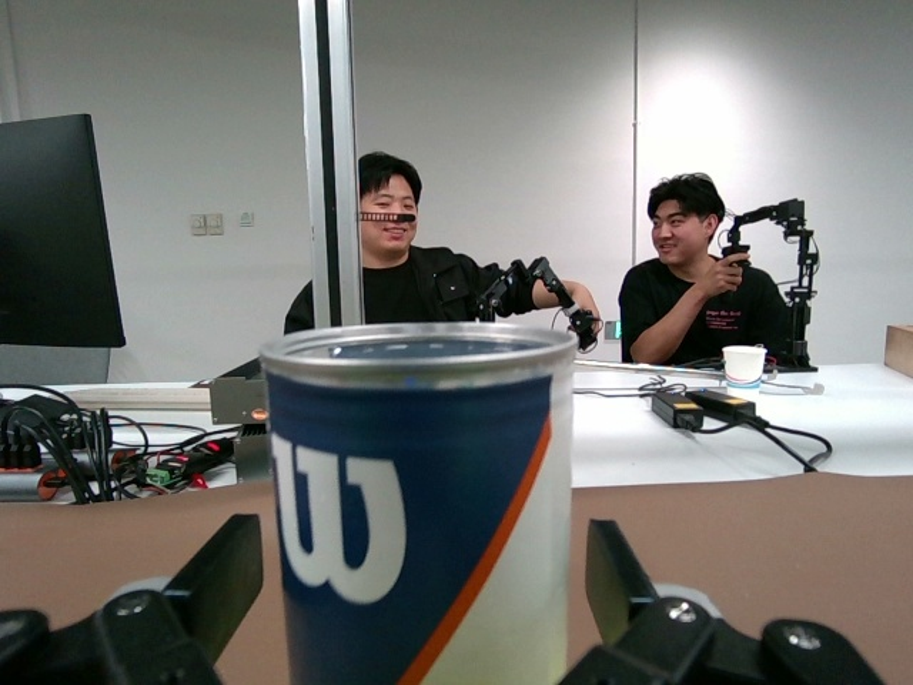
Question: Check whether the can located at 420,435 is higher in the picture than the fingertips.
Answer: yes

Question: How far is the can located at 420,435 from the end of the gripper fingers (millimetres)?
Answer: 77 millimetres

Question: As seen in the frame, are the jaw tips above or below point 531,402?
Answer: below

